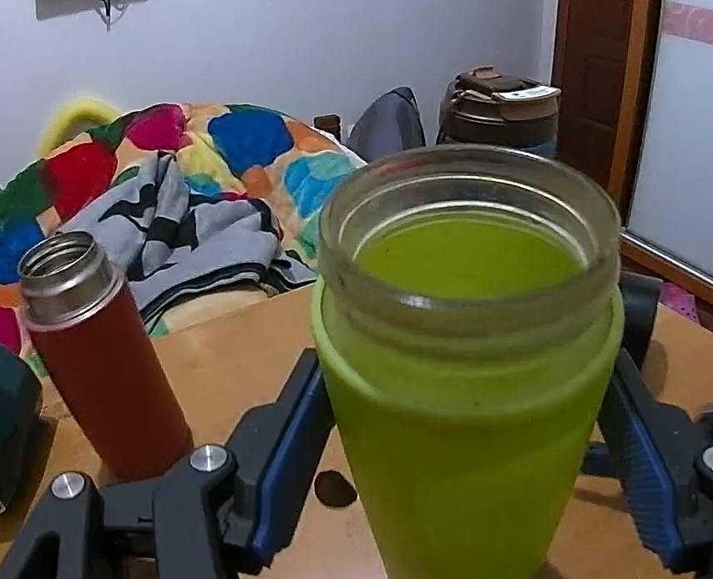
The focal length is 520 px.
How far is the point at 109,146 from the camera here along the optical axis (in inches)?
32.42

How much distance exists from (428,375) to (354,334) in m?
0.014

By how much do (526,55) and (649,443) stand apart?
264.6cm

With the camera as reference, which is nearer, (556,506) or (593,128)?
(556,506)

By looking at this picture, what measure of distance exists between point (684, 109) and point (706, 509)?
1536 mm

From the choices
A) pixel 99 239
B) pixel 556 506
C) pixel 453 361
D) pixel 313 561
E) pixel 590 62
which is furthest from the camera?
pixel 590 62

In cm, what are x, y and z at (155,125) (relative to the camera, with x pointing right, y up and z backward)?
(-38.4, 28.5, -86.6)

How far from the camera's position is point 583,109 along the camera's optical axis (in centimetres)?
223.7

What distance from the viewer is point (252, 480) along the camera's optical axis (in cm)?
8.0

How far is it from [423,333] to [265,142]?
934 millimetres

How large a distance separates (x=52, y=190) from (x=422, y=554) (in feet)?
2.774

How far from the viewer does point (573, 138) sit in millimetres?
2361

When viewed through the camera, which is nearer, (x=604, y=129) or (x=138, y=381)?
(x=138, y=381)

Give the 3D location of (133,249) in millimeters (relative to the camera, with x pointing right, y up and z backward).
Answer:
(-317, 47, -673)

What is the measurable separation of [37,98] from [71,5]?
1.104ft

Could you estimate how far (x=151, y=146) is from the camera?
2.740 ft

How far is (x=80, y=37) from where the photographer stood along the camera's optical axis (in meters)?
1.434

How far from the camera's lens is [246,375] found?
0.333 m

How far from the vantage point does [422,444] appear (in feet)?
0.285

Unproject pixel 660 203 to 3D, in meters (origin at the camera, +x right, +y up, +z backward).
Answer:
(0.946, 0.259, -1.386)

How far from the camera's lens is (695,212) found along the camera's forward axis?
1.277 meters

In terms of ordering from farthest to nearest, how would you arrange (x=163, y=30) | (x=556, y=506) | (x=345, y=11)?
(x=345, y=11), (x=163, y=30), (x=556, y=506)

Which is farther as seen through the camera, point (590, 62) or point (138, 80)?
point (590, 62)
